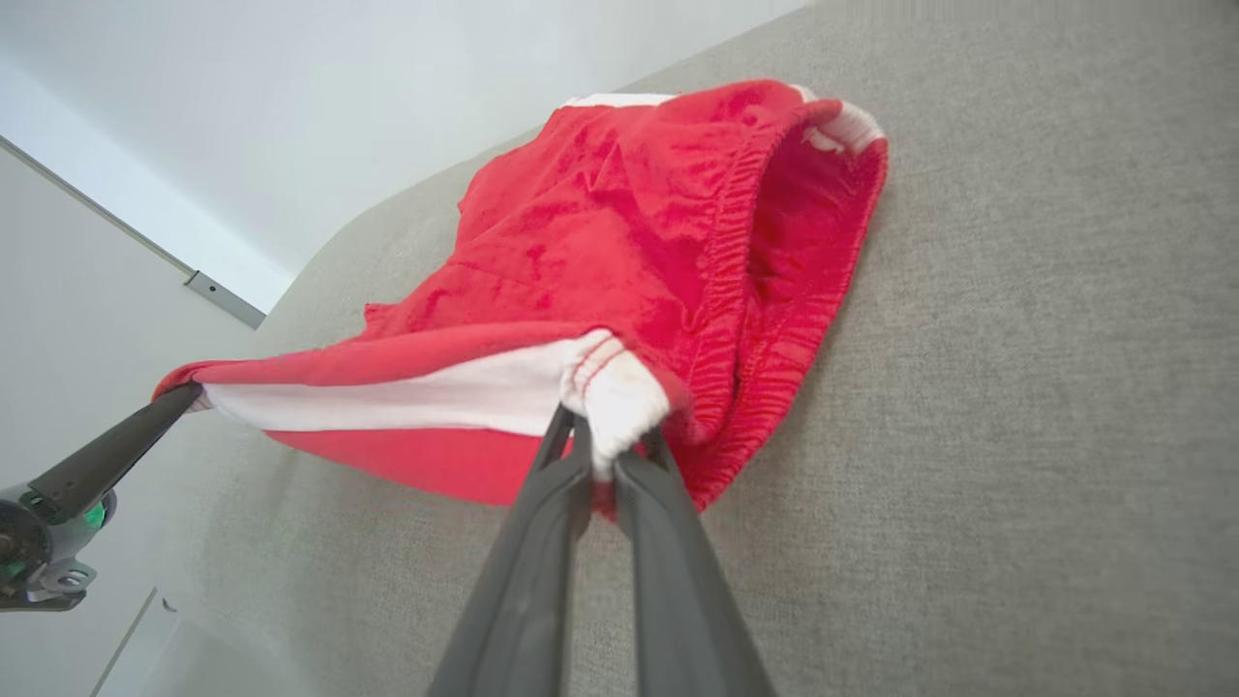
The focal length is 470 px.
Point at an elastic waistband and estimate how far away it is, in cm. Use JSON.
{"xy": [736, 252], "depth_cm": 16.3}
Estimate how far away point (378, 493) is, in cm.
25.4
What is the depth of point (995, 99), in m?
0.178
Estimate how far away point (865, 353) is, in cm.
15.3
